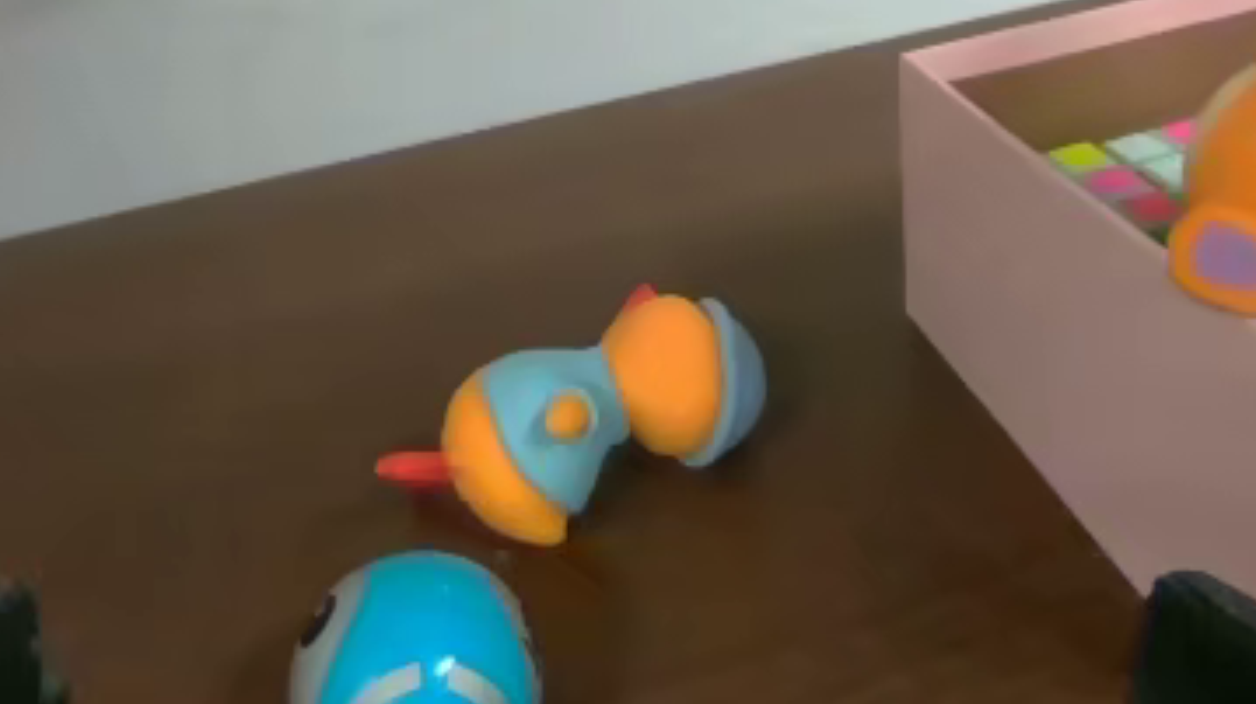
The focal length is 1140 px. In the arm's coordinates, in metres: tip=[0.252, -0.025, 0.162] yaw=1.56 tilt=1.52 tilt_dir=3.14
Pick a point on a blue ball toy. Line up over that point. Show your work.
Blue ball toy: at (411, 667)
Where the gripper would land: below the image
Gap right in the image ~ -0.061 m
Gap up in the image ~ 0.105 m
Image right, in the arm's axes = (cos(yaw), sin(yaw)) = (cos(1.56), sin(1.56)) = (0.011, 1.000)
Image up, in the arm's axes = (-sin(yaw), cos(yaw)) = (-1.000, 0.011)
Move = gap right * image right + gap up * image up = -0.061 * (0.011, 1.000) + 0.105 * (-1.000, 0.011) = (-0.106, -0.060) m
Goal = tip + move = (0.252, -0.025) + (-0.106, -0.060) = (0.146, -0.085) m
Length of the move = sqrt((-0.106)**2 + (-0.060)**2) = 0.122 m
Already lined up (within 0.02 m)? 0.122 >= 0.02, so no
